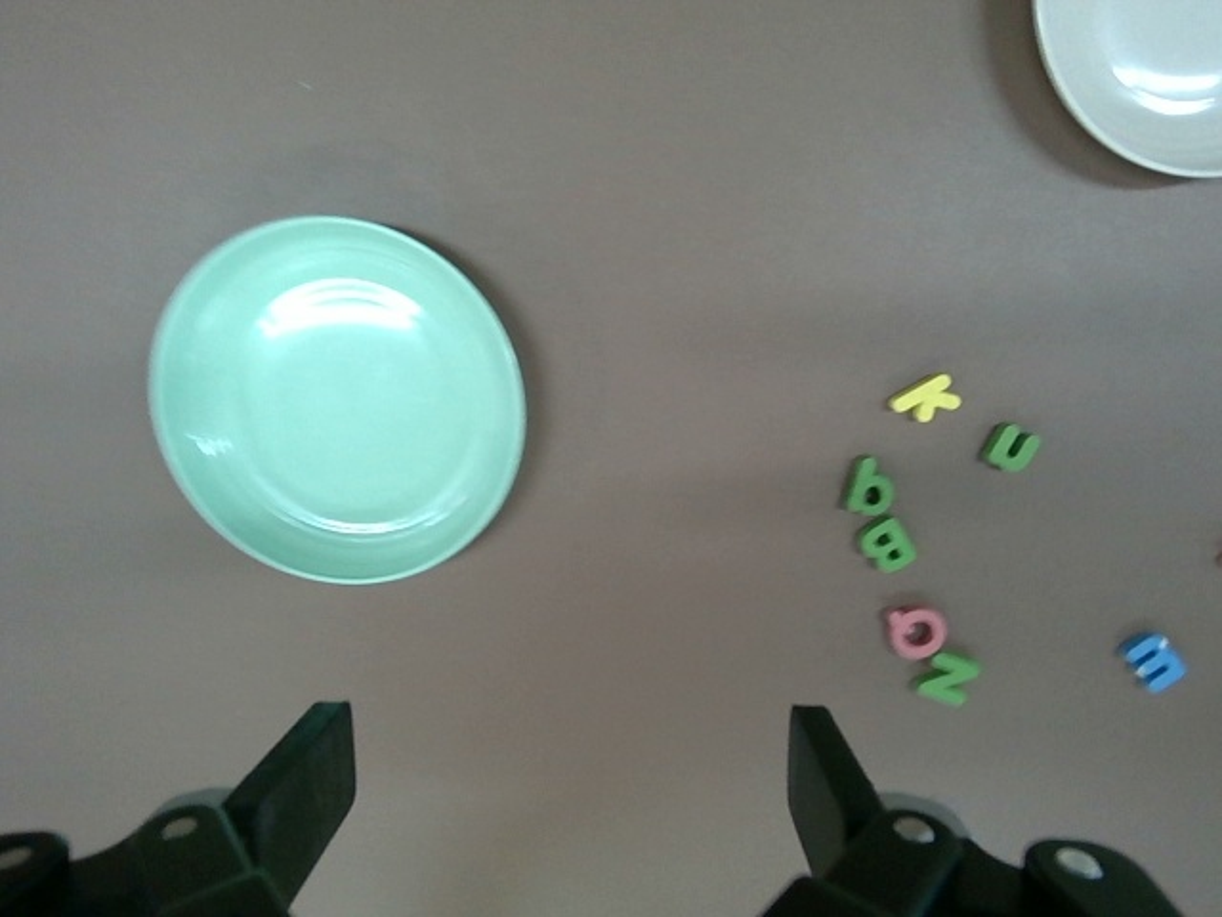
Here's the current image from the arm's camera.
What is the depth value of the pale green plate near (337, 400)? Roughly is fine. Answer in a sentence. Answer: The range from the camera to the pale green plate near (337, 400) is 42 cm.
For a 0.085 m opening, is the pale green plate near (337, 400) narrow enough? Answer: Nope.
